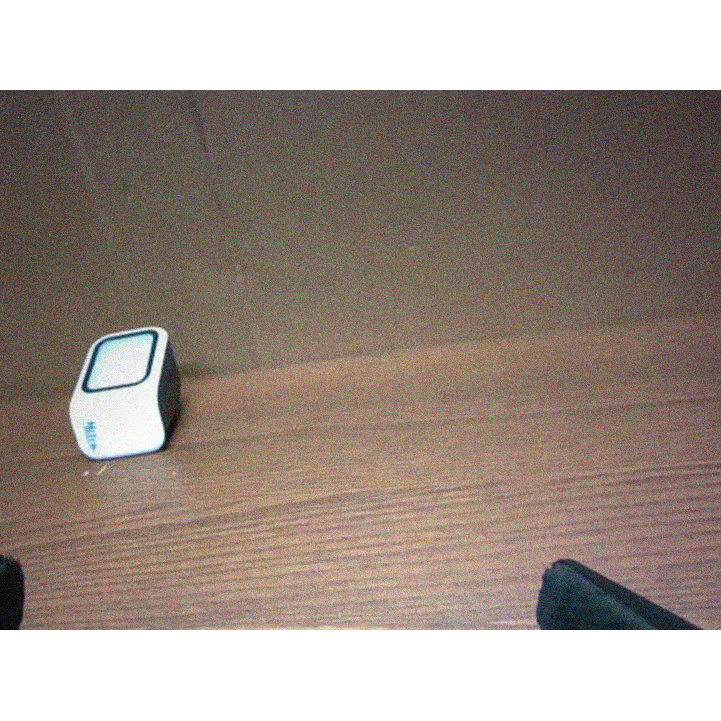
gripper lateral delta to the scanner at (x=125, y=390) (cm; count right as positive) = -15.3
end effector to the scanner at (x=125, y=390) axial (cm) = 39.1
